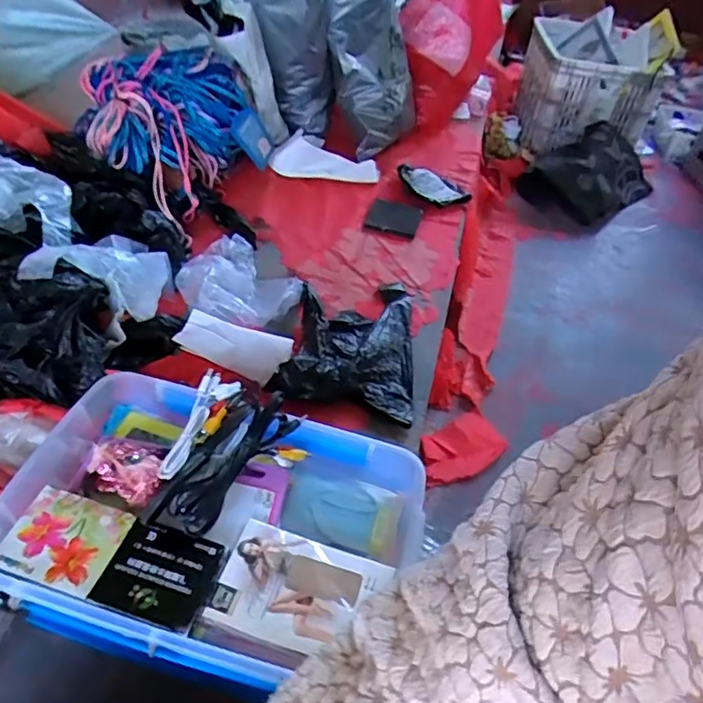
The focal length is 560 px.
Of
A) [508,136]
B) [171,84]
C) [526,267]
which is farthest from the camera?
[508,136]

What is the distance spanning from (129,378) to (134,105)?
0.569m

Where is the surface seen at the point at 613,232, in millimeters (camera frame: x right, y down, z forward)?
(731, -333, 1557)

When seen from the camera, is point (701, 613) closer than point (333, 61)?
Yes

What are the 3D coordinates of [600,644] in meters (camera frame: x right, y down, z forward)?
(0.080, 0.095, 0.180)

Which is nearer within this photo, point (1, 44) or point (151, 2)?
point (1, 44)

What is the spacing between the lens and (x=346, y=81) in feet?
3.897

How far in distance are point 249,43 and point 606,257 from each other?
101.0 cm

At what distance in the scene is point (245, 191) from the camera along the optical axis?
106.1cm

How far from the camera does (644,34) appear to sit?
1956mm

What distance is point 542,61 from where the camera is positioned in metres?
1.831

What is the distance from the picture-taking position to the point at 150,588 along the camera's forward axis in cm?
46.5

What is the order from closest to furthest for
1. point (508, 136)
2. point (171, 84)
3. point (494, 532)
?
point (494, 532)
point (171, 84)
point (508, 136)

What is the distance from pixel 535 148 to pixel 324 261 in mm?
1161

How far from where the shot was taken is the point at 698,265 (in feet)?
4.808

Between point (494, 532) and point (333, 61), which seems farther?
point (333, 61)

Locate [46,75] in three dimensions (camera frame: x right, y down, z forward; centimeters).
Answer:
(-63.3, -57.2, 115.7)

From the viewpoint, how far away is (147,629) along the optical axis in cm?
43.5

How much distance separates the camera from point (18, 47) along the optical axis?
116.6 cm

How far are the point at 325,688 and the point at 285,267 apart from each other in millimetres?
736

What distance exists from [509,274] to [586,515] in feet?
4.011

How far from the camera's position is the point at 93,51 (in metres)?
1.168

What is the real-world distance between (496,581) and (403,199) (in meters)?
1.013
